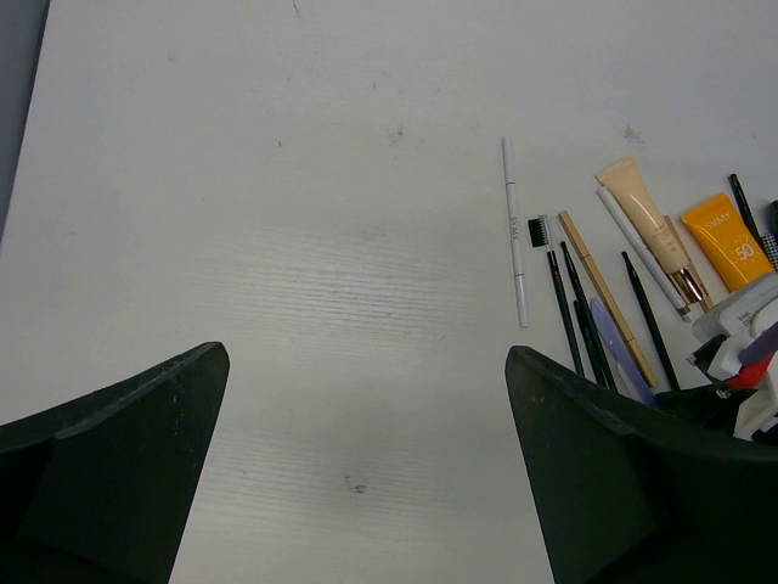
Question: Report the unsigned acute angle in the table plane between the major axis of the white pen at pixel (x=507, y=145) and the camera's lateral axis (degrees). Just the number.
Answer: 87

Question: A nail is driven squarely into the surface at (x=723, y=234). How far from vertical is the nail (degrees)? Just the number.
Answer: 8

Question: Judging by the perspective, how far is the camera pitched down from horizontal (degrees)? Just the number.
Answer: 82

